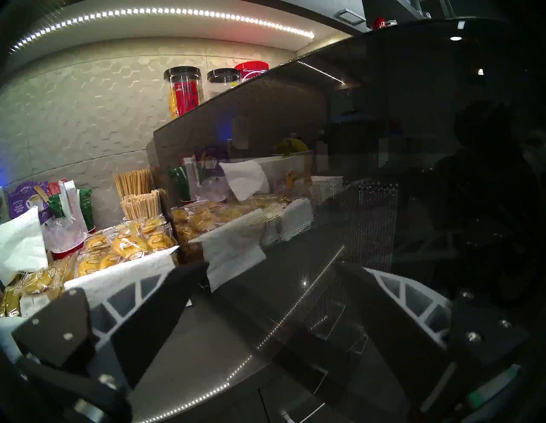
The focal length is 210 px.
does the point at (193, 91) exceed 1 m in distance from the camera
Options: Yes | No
No
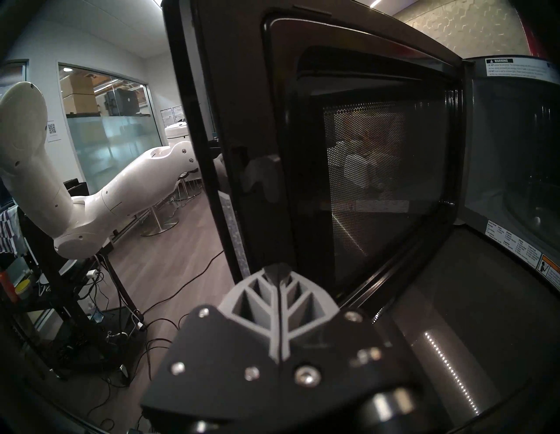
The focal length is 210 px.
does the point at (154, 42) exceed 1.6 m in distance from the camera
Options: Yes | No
Yes
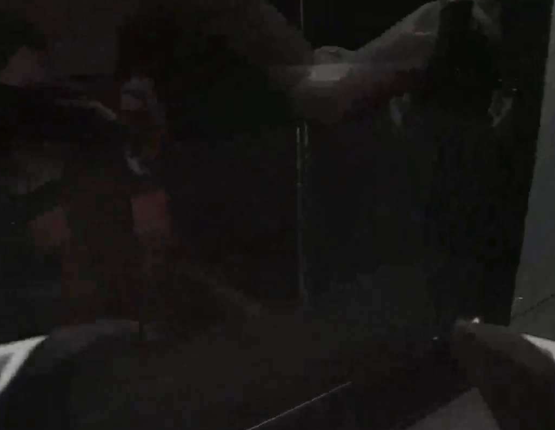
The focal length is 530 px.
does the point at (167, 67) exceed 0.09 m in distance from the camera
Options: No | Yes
Yes
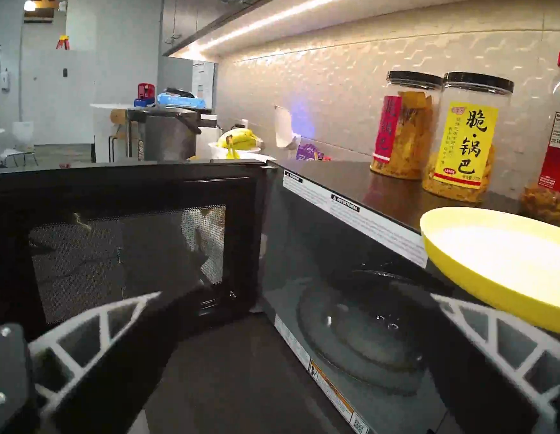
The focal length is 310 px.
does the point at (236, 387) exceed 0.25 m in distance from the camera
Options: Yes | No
Yes
